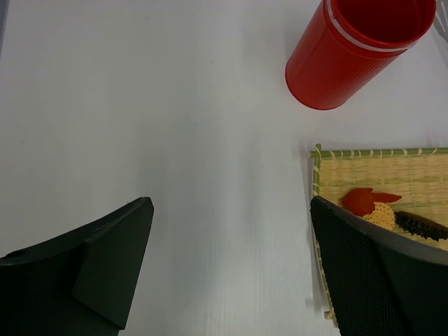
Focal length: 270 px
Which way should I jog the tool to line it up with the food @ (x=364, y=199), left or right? right
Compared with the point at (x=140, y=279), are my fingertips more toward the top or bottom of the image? top
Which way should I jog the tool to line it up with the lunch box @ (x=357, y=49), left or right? right
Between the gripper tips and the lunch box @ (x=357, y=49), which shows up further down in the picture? the gripper tips
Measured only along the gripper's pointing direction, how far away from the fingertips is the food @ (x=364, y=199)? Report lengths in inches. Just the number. 4.5
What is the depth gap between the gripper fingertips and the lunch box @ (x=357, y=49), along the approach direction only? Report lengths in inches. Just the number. 7.1
